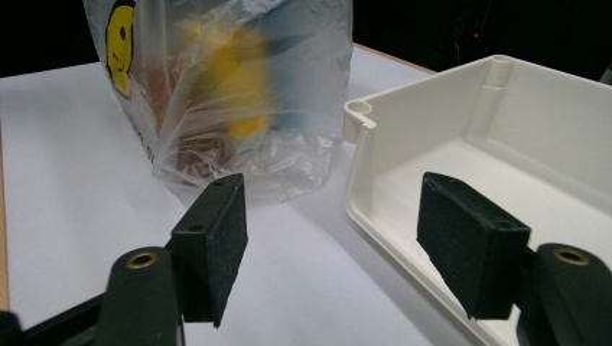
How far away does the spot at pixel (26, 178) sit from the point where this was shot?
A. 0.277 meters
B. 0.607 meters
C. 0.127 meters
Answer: A
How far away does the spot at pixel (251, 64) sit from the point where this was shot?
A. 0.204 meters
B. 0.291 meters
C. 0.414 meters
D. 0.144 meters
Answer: A
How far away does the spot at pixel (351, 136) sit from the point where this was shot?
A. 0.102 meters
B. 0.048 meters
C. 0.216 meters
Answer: C
